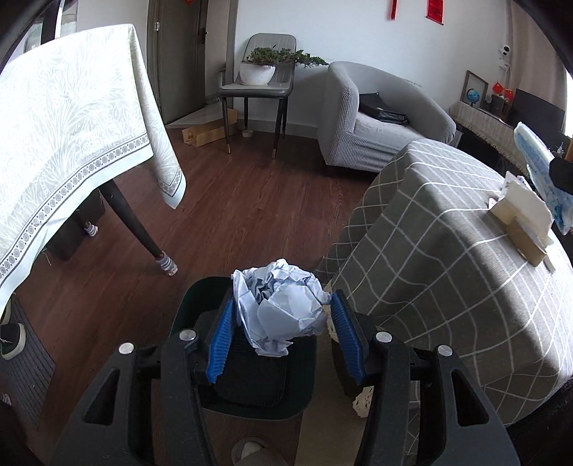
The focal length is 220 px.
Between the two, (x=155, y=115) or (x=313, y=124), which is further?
(x=313, y=124)

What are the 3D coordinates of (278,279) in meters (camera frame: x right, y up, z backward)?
(-0.003, -0.021, -0.112)

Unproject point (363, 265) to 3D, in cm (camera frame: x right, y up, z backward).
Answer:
(9.0, -3.2, -24.0)

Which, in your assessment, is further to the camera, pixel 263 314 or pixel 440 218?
pixel 440 218

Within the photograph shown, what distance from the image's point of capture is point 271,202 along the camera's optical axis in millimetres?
976

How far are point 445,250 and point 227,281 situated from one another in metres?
0.322

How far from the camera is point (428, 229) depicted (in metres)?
0.159

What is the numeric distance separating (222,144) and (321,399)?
1.522 m

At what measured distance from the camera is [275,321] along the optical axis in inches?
4.02

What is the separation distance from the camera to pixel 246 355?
1.677 ft

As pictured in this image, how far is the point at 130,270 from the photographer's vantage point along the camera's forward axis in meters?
0.651

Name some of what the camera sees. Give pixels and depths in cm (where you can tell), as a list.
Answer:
- plant [268, 57]: 88.3 cm
- dark trash bin [250, 377]: 47.0 cm
- pale green cloth [68, 118]
- crumpled white paper ball [277, 309]: 10.2 cm
- grey armchair [376, 142]: 93.3 cm

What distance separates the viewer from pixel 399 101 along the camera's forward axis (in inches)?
42.40

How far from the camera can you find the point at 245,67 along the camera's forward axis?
99.3 centimetres

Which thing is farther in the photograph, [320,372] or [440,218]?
[320,372]

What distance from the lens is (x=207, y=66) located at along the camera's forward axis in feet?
6.341

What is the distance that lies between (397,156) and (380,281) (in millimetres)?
193

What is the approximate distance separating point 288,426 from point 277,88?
144.8 cm
